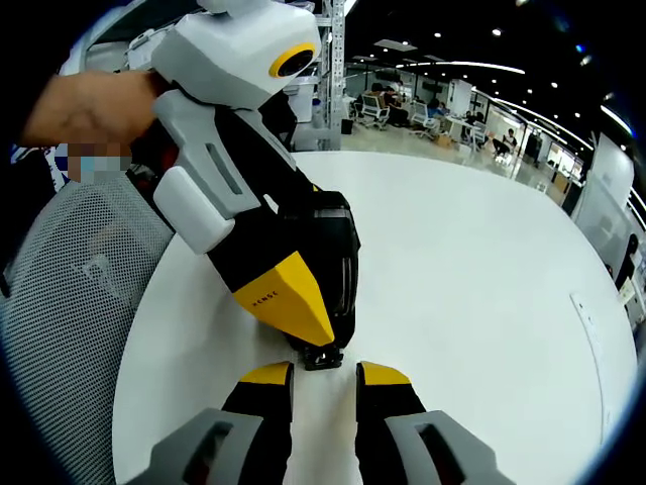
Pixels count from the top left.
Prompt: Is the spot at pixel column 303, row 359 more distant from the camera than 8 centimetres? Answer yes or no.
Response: Yes.

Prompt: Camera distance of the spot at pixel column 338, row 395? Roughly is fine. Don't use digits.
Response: Twelve centimetres.

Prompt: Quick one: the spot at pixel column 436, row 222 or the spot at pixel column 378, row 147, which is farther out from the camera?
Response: The spot at pixel column 378, row 147.

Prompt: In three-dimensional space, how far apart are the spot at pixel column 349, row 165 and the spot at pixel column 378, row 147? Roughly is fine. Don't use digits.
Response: Three hundred five centimetres.

